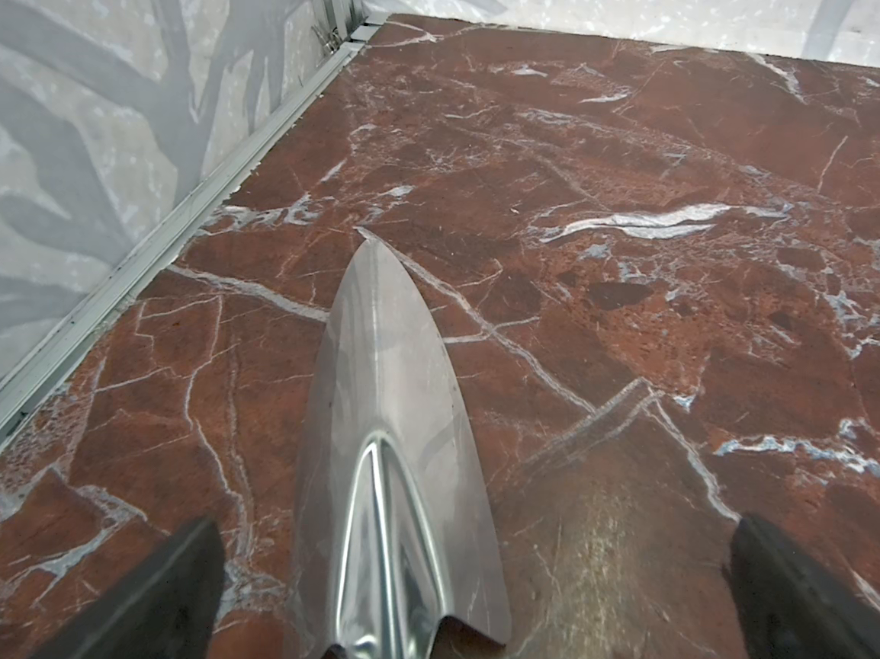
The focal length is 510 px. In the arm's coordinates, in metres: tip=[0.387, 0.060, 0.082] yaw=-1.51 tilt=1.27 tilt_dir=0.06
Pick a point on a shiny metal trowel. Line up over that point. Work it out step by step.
Shiny metal trowel: at (395, 552)
Where the gripper would land: (476, 634)
Error right in the image ≈ -0.022 m
Error up in the image ≈ 0.015 m
Image right, in the arm's axes = (cos(yaw), sin(yaw)) = (cos(-1.51), sin(-1.51)) = (0.061, -0.998)
Image up, in the arm's axes = (-sin(yaw), cos(yaw)) = (0.998, 0.061)
Move = error right * image right + error up * image up = -0.022 * (0.061, -0.998) + 0.015 * (0.998, 0.061) = (0.014, 0.023) m
New position = tip + move = (0.387, 0.060) + (0.014, 0.023) = (0.401, 0.083) m
Distance to move = sqrt(0.014^2 + 0.023^2) = 0.027 m
Already lined up (within 0.02 m)? 0.027 >= 0.02, so no
